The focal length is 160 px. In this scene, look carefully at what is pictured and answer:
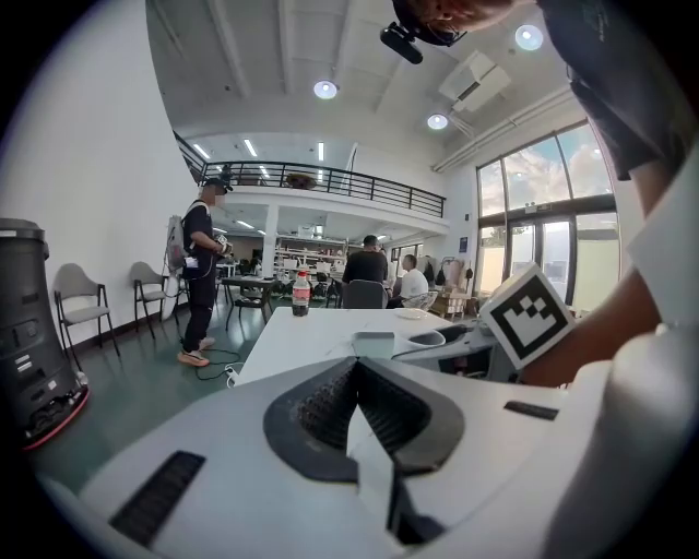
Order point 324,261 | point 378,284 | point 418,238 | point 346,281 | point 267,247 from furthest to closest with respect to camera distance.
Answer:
1. point 418,238
2. point 324,261
3. point 267,247
4. point 346,281
5. point 378,284

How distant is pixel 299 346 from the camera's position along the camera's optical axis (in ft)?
1.188

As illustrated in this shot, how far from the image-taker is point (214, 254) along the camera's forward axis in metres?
1.188

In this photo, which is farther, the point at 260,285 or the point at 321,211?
the point at 321,211

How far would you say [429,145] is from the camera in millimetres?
4316

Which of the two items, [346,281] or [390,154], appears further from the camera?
[390,154]

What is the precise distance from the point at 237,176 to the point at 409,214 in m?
5.066

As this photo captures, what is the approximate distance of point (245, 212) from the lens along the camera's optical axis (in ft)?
15.006

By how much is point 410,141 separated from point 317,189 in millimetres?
3403

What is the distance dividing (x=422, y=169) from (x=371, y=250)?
4.857m

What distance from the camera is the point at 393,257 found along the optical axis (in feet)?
22.579

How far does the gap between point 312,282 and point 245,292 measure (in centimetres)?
189.5

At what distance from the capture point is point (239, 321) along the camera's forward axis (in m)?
2.217

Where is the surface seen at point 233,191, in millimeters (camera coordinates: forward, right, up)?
(3363, -2994, 2221)

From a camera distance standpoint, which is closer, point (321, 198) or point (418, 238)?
point (321, 198)

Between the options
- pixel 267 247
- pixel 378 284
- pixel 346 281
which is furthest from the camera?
pixel 267 247

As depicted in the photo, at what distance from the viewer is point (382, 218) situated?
14.204 ft

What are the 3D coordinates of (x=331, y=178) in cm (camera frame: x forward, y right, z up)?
(439.8, -58.9, 296.7)

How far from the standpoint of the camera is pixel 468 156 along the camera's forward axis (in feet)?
11.608

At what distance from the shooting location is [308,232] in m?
4.181

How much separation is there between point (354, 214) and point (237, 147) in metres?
5.465

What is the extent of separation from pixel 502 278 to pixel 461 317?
4.568 ft

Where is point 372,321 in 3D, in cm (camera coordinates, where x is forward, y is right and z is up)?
(58.9, 7.8, -15.6)
